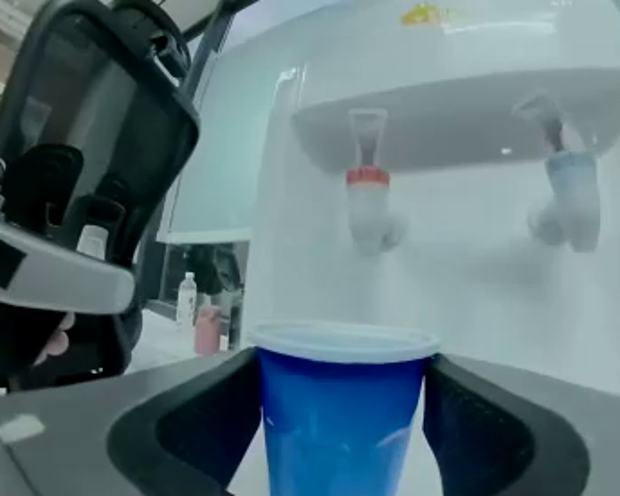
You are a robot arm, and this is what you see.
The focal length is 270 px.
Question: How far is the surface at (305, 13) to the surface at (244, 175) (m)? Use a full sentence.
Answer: Taking depth into account, the surface at (305, 13) and the surface at (244, 175) are 0.96 m apart.

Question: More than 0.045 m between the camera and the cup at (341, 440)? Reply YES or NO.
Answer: YES

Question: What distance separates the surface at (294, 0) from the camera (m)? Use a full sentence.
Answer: The surface at (294, 0) lies at roughly 1.24 m from the camera.

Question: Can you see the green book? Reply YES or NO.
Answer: NO

